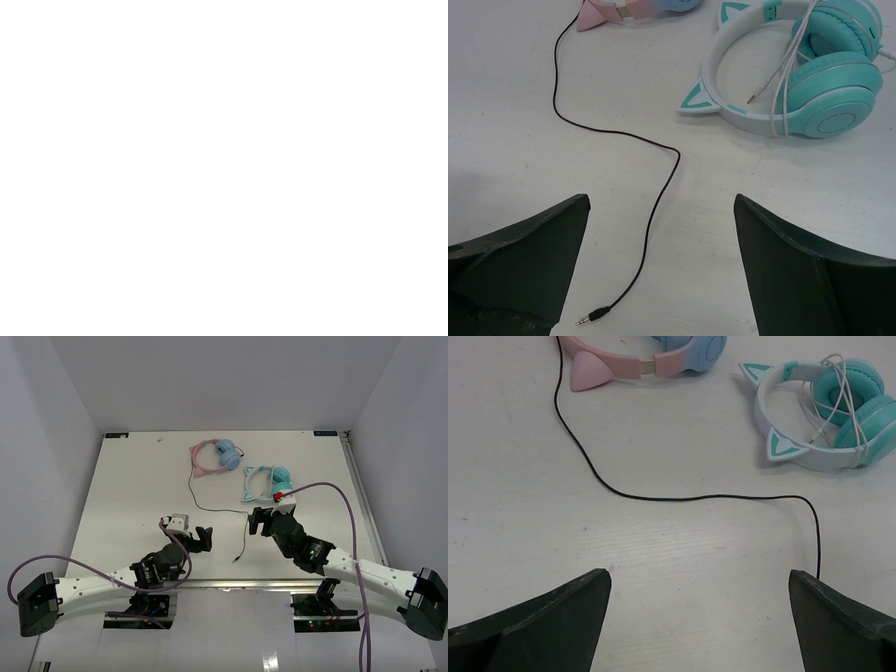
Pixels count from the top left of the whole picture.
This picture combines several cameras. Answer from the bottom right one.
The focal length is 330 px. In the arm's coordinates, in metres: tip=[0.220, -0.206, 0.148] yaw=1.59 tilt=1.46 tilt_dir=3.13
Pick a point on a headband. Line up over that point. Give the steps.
Headband: at (649, 363)
Where the gripper would land: (653, 649)
Gap right in the image ≈ -0.043 m
Gap up in the image ≈ 0.311 m
Image right, in the arm's axes = (cos(yaw), sin(yaw)) = (cos(1.59), sin(1.59)) = (-0.019, 1.000)
Image up, in the arm's axes = (-sin(yaw), cos(yaw)) = (-1.000, -0.019)
Move = gap right · image right + gap up · image up = -0.043 · (-0.019, 1.000) + 0.311 · (-1.000, -0.019) = (-0.310, -0.049) m
Goal = tip + move = (0.220, -0.206) + (-0.310, -0.049) = (-0.090, -0.255) m
Length of the move = √((-0.310)² + (-0.049)²) = 0.314 m
Lined up already (within 0.02 m)? 0.314 ≥ 0.02, so no
